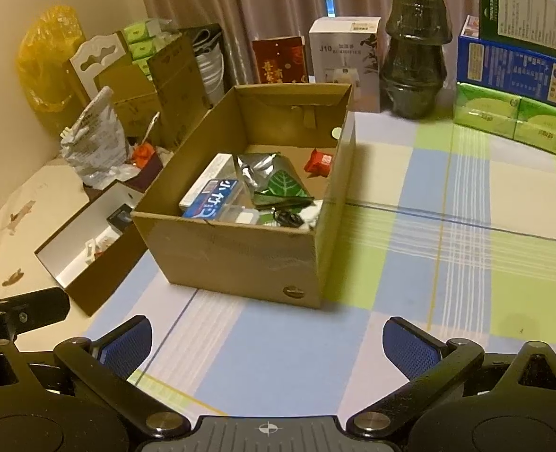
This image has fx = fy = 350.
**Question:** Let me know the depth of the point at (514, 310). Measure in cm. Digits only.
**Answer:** 35

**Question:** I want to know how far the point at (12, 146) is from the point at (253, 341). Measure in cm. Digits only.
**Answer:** 158

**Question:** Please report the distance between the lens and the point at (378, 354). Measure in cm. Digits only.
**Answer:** 35

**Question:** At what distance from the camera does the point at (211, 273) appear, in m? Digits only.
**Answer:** 0.41

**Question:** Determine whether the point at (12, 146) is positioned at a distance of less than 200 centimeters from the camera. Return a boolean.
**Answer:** True

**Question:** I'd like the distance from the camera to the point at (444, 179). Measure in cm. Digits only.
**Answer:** 53

